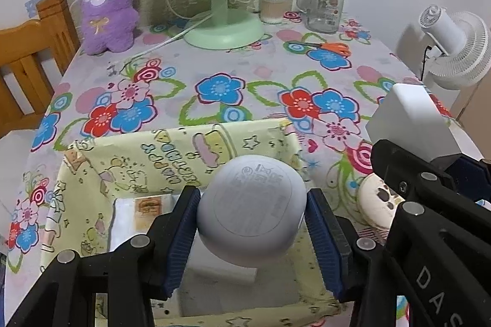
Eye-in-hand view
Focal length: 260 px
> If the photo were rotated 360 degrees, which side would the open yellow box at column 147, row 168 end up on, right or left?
Left.
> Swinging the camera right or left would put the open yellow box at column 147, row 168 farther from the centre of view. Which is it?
Right.
